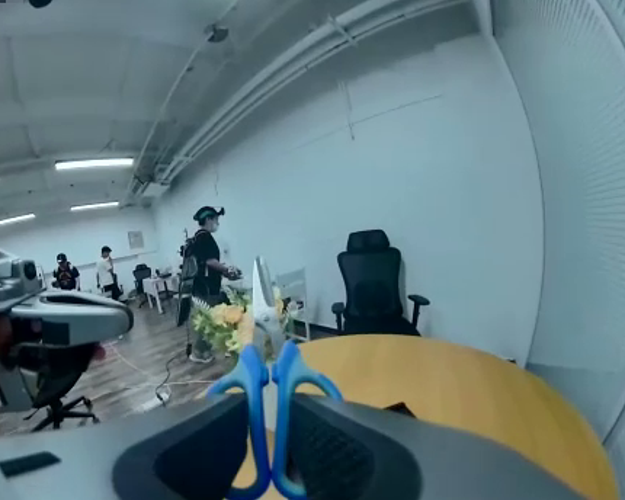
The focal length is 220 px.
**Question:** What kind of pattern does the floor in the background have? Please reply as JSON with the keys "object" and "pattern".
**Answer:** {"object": "floor", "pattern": "wood-look planks"}

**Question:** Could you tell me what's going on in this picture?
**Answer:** A gripper holds a pair of scissors near a rounded table in a large white-walled room, with flowers, office chairs and a few people in the background.

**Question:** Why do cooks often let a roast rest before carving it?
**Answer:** Resting lets the juices settle back through the meat, so less runs out when it is cut.

**Question:** Judging from the image, how far is the spot at 401,211 from the office chair at 372,288?
**Answer:** About 0.7m.

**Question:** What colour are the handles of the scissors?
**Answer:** The scissors' handles are blue.

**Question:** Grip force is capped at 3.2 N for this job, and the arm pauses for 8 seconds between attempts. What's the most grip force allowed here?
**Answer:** The grip force is capped at 3.2 N.

